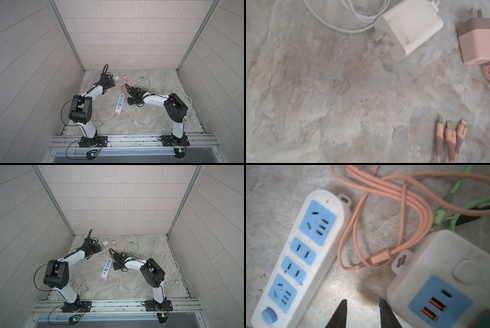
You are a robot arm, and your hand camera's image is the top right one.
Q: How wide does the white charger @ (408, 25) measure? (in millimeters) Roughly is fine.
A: About 46 millimetres, judging by the image.
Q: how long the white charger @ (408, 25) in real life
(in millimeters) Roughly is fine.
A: 65 millimetres, roughly.
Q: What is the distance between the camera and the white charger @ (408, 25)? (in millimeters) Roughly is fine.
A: The camera is 205 millimetres from the white charger @ (408, 25).
